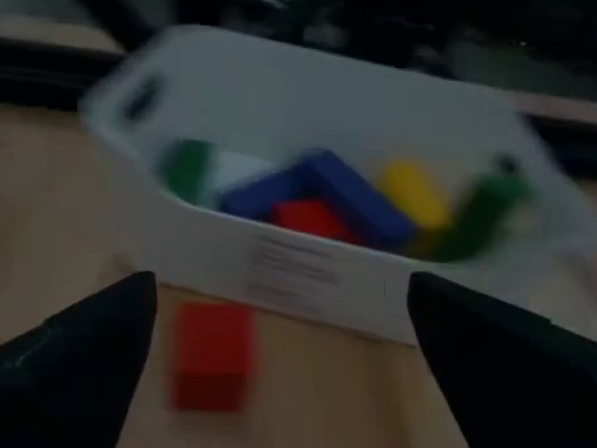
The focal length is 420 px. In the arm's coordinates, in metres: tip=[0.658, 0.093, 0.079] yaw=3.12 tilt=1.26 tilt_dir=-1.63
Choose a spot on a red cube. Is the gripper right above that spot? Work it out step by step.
Red cube: pixel (209, 353)
Going straight down, the gripper lands at: (251, 427)
Error right in the picture: about -0.018 m
Error up in the picture: about 0.012 m
Picture right, in the arm's axes = (cos(yaw), sin(yaw)) = (cos(3.12), sin(3.12)) = (-1.000, 0.022)
Picture up, in the arm's axes = (-sin(yaw), cos(yaw)) = (-0.022, -1.000)
Move = error right * picture right + error up * picture up = -0.018 * (-1.000, 0.022) + 0.012 * (-0.022, -1.000) = (0.018, -0.012) m
Target = tip + move = (0.658, 0.093) + (0.018, -0.012) = (0.676, 0.081) m
Length of the move = sqrt(0.018^2 + (-0.012)^2) = 0.022 m
Lined up (within 0.02 m)? 0.022 >= 0.02, so no
